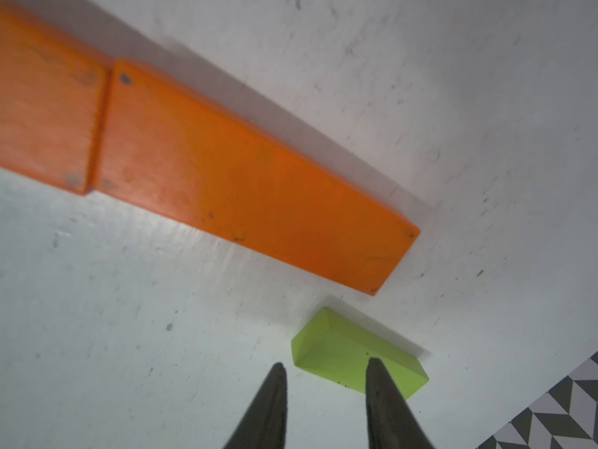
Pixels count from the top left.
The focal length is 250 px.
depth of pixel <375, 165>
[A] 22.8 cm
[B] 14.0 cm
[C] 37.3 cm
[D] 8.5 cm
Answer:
[D]
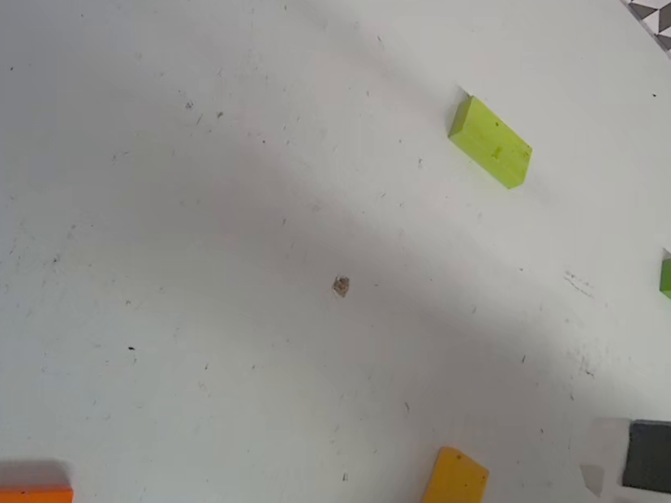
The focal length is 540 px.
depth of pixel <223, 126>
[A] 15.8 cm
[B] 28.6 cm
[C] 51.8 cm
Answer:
[B]
